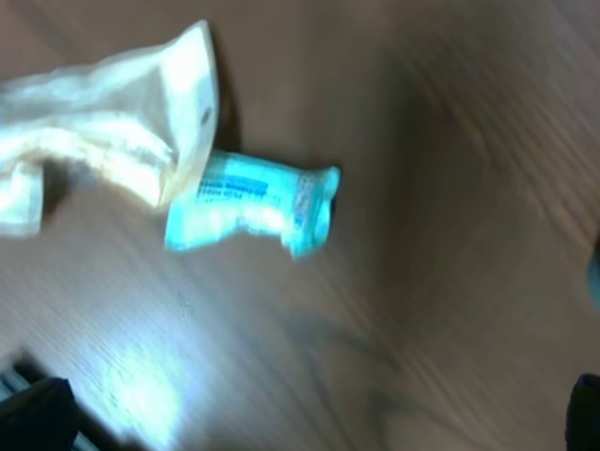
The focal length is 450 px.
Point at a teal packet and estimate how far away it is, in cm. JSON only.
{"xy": [260, 198], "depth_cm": 32.3}
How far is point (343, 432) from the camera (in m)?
0.371
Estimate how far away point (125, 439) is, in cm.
35.7
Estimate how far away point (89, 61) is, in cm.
36.0
